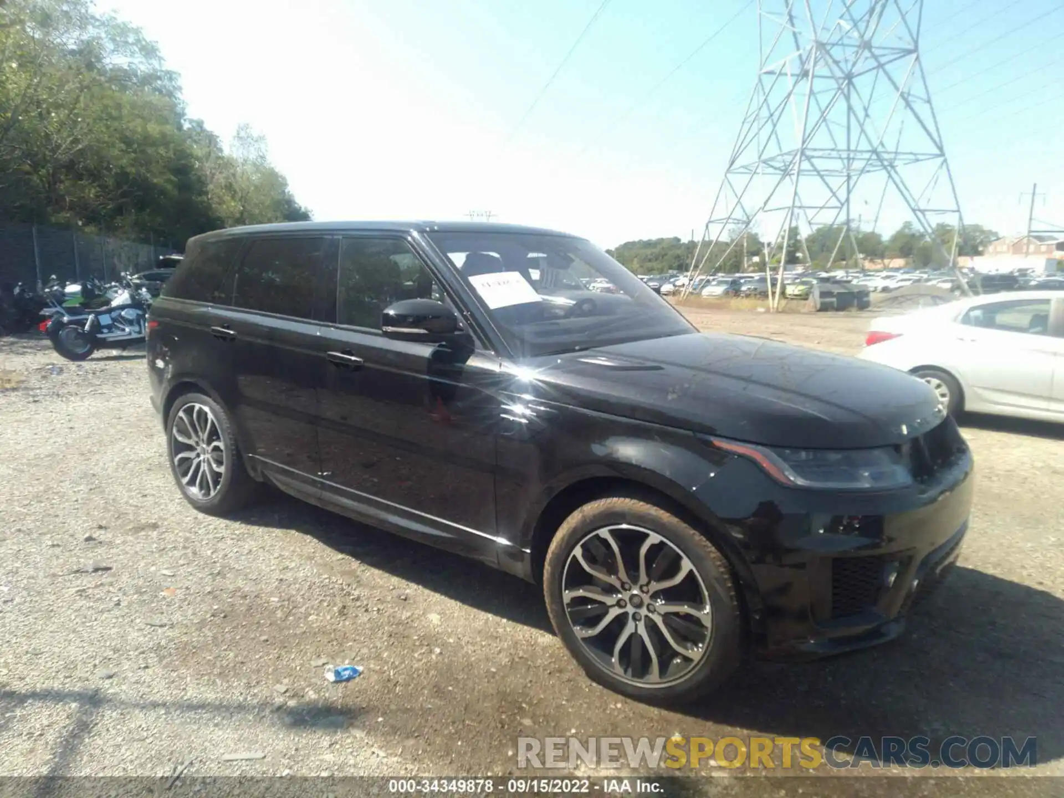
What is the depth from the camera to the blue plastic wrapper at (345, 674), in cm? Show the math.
Edges: (324, 675), (362, 671)
Actual size across the line of sight: about 15.8 cm
Apparent size = sqrt((362 - 324)^2 + (675 - 671)^2) = 38 px
Focal length: about 750 px
Depth = focal length * actual size / apparent size = 750 * 15.8 / 38 = 311.8 cm
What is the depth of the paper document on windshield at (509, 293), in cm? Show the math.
Edges: (468, 278), (541, 300)
Actual size across the line of sight: about 36.9 cm
Apparent size = sqrt((541 - 468)^2 + (300 - 278)^2) = 76 px
Depth = focal length * actual size / apparent size = 750 * 36.9 / 76 = 364.1 cm
